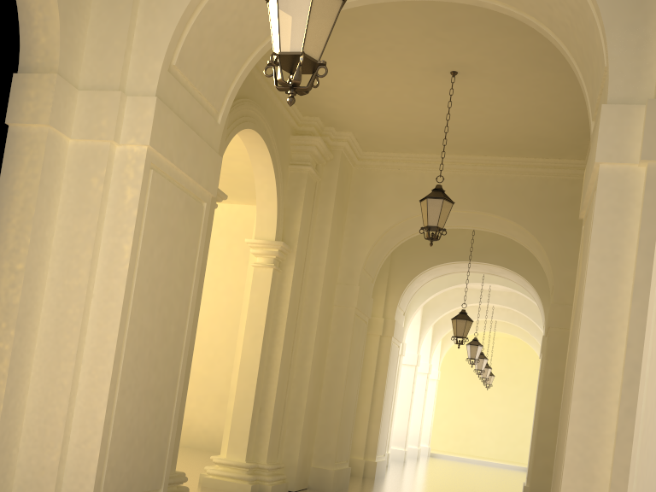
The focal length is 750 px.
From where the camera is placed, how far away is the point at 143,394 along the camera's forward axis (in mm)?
6620

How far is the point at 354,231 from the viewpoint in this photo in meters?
14.9

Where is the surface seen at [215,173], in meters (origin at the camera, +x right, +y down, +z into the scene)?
(-1.15, -0.73, 7.78)

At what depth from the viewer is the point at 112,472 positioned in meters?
6.15

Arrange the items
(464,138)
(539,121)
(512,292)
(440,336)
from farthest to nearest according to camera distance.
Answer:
(440,336) → (512,292) → (464,138) → (539,121)

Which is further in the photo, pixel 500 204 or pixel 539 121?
pixel 500 204

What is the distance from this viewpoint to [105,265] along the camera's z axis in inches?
249

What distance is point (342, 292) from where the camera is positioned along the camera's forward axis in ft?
47.8

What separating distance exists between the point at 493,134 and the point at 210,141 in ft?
22.8

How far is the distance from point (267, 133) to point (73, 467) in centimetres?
733

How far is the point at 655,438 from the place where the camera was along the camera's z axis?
1.86m

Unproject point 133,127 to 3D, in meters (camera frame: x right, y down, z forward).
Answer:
(-1.66, -1.00, 6.53)

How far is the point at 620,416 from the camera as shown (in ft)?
16.3

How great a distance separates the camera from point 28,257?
609cm

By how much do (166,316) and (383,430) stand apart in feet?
42.1

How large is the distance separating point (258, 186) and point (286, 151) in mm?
942

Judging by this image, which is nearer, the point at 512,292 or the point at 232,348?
the point at 232,348

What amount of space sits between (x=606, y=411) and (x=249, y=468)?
7923 millimetres

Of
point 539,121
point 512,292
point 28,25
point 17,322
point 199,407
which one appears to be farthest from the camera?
point 512,292

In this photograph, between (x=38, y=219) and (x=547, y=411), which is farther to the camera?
(x=547, y=411)

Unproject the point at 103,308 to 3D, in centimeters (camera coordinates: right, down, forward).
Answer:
(-189, 52, 624)

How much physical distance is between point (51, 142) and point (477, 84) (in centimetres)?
703

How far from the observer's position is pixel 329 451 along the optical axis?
13923 millimetres
